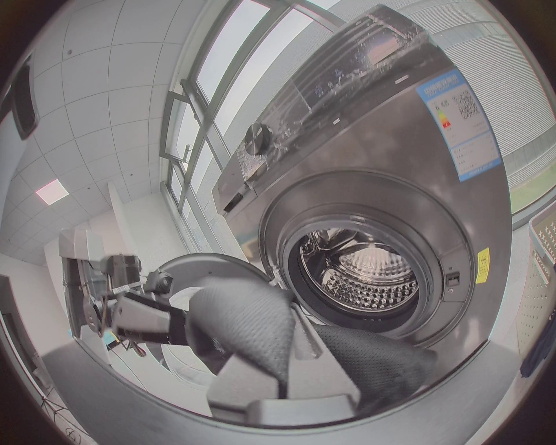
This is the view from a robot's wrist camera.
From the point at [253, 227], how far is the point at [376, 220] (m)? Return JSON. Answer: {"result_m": 0.276}
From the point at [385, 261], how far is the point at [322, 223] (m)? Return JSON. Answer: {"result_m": 0.406}
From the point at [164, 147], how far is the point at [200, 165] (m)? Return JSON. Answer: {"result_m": 1.065}
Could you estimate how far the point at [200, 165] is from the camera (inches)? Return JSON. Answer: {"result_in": 77.7}
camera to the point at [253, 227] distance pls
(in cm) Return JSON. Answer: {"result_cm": 37.7}
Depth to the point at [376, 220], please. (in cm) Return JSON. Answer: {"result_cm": 18.8}
